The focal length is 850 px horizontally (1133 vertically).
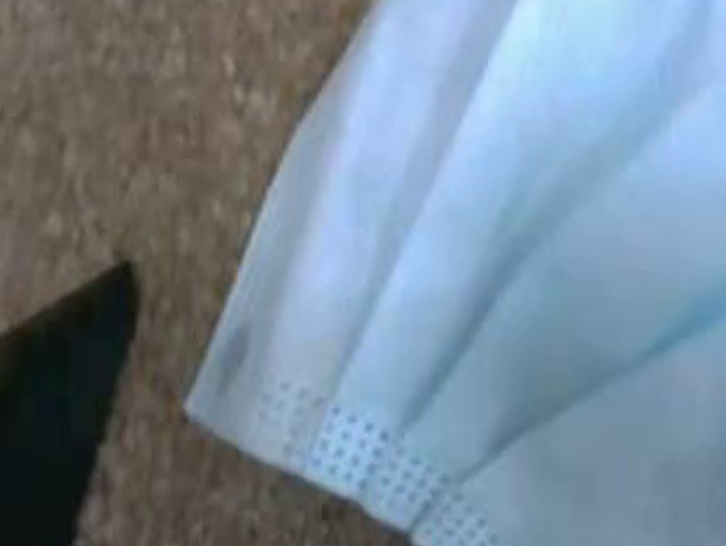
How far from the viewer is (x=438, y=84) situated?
0.390 ft

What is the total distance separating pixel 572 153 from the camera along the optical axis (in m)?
0.12

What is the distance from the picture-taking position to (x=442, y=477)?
12.1cm

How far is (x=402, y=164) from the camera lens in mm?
119
